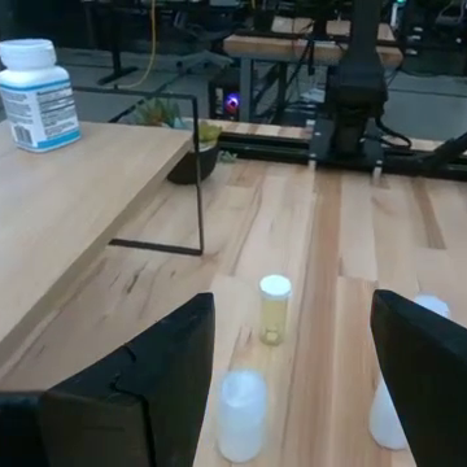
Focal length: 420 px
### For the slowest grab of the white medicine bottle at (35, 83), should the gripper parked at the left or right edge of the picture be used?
Right.

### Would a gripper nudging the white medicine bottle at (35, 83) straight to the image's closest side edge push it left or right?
Left.

